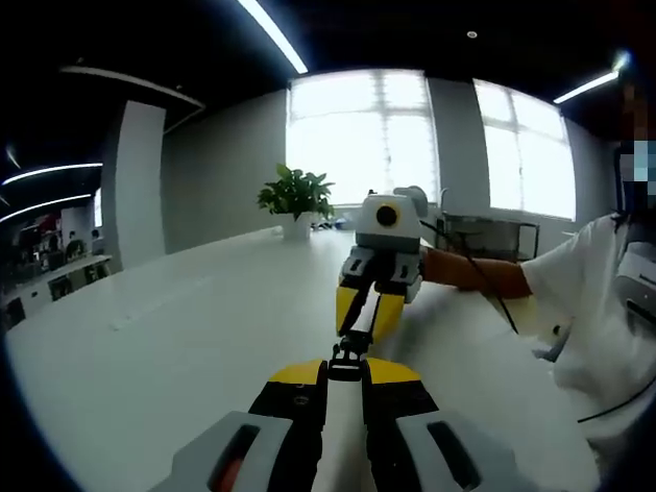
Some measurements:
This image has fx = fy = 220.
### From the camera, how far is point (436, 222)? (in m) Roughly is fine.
2.2 meters.

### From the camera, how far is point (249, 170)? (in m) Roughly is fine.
2.5 meters.

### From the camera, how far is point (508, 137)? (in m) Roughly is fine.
1.8 meters.

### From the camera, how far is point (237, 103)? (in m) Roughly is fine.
2.4 meters.

